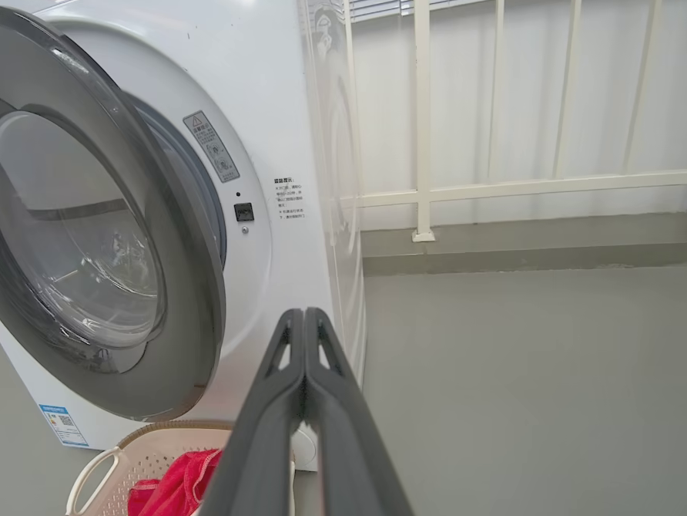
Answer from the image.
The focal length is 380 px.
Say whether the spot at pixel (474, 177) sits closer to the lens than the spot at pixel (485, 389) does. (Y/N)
N
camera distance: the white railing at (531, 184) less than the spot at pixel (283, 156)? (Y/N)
N
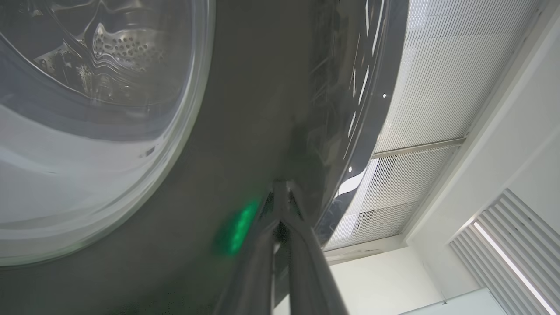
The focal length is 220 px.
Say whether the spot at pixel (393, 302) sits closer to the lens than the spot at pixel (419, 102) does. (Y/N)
N
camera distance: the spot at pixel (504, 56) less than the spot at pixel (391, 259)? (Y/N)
Y
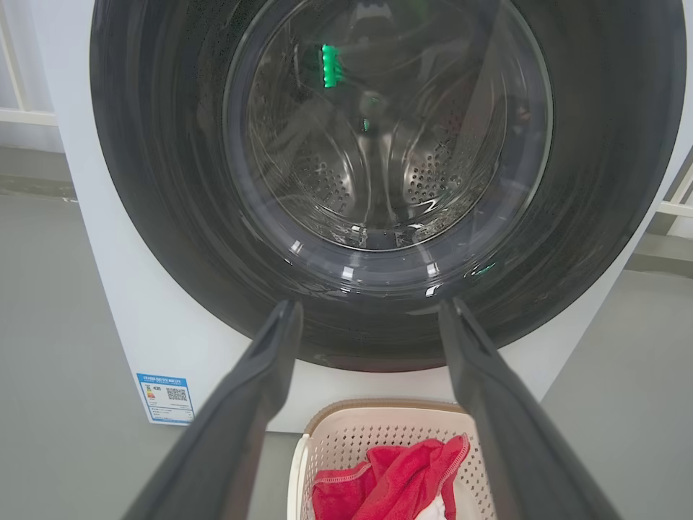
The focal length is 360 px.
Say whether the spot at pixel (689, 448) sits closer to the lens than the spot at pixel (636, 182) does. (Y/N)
N
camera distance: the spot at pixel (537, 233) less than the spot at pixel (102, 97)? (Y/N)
N
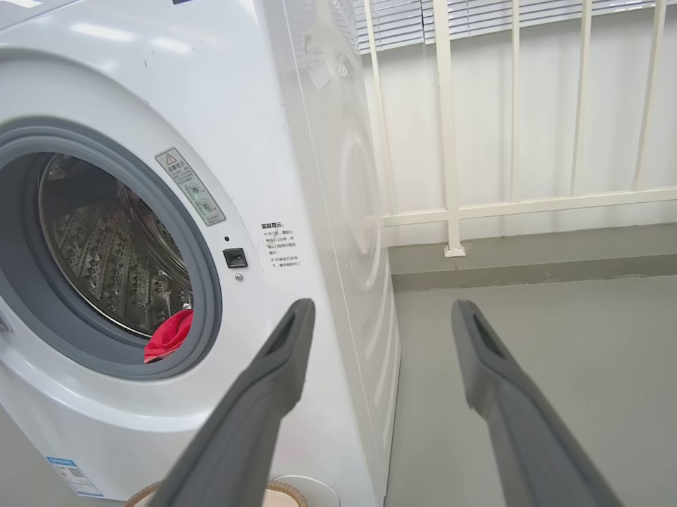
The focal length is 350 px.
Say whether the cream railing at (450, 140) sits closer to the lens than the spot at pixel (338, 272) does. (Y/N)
N
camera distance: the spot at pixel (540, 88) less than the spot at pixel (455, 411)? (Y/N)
N
